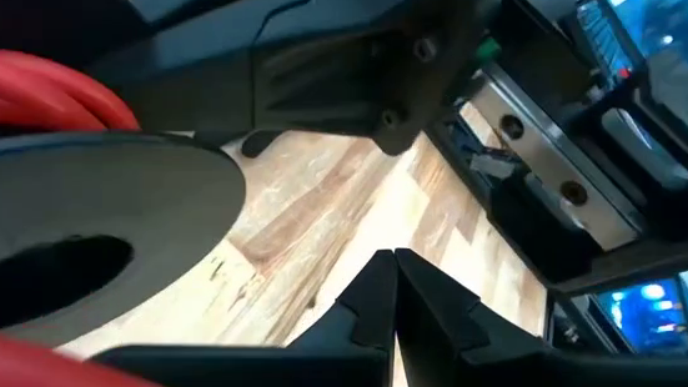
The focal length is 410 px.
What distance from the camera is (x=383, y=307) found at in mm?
71

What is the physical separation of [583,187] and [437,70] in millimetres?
43

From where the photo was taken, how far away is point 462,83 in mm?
98

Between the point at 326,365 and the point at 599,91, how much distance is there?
88 mm

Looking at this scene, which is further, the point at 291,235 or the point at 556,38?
the point at 291,235

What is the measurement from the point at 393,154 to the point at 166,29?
0.214 ft

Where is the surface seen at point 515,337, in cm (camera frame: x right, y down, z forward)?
(2.6, 2.2, 6.0)

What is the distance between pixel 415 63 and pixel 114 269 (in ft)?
0.246

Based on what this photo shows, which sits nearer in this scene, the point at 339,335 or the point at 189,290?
the point at 339,335

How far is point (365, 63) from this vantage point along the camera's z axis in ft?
0.329

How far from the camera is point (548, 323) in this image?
0.509 m

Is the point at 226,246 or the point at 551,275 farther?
the point at 226,246

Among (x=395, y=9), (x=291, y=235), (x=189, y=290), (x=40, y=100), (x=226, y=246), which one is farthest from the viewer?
(x=291, y=235)

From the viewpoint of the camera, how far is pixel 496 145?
0.597 m

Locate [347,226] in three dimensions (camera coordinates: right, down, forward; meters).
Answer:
(0.003, 0.028, 0.346)

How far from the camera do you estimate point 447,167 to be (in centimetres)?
50.2

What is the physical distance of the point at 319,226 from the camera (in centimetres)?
32.5

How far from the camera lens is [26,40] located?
0.206 ft

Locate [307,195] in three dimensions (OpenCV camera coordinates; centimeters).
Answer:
(-2.9, 0.2, 33.0)

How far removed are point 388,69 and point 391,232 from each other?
0.953 ft

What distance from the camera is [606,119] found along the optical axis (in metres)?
0.089

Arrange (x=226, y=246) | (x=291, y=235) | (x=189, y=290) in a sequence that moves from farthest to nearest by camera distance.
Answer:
(x=291, y=235) → (x=226, y=246) → (x=189, y=290)
